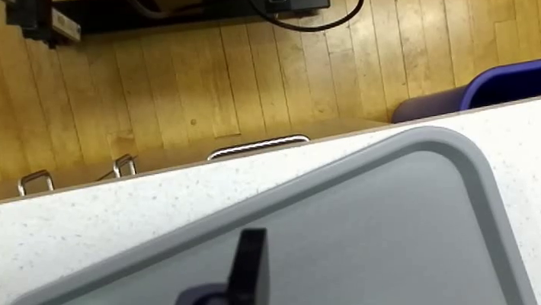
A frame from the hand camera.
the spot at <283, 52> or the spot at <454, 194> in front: The spot at <454, 194>.
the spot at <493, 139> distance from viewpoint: 1.5 feet.
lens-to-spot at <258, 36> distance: 4.2 feet.
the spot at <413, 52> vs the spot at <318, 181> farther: The spot at <413, 52>.
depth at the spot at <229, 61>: 4.2 feet.
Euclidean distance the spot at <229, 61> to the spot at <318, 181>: 2.9 feet.
